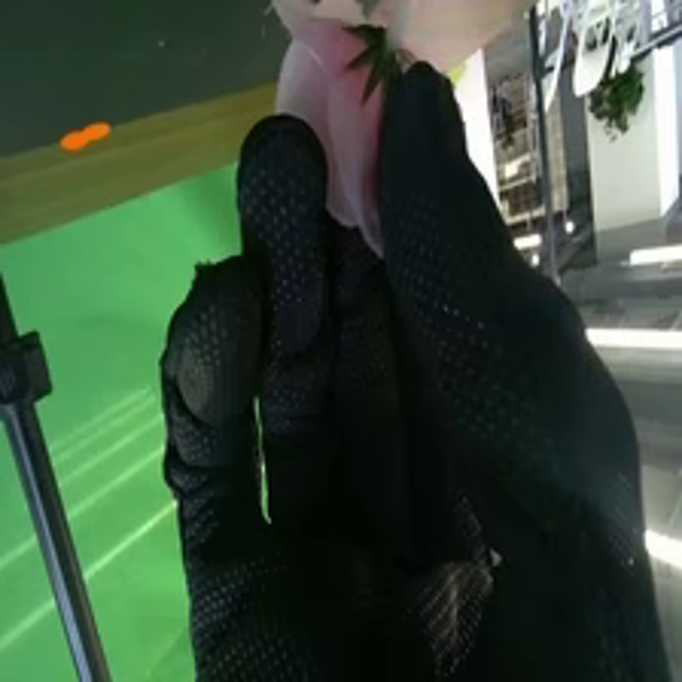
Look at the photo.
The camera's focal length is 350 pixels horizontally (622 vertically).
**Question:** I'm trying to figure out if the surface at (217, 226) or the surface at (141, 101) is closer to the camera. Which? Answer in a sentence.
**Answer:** The closer one is the surface at (141, 101).

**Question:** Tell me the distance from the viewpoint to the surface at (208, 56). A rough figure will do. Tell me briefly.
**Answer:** Somewhere near 171 mm.

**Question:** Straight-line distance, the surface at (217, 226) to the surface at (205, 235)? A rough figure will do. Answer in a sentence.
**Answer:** That's roughly 42 mm.

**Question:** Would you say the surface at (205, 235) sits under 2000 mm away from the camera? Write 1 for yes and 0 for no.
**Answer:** 1

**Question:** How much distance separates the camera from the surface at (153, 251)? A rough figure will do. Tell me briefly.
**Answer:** 1013 mm.

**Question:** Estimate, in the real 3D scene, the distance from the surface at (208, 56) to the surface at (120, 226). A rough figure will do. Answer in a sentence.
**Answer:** I get 981 mm.

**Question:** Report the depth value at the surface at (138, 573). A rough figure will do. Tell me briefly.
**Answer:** 992 mm.

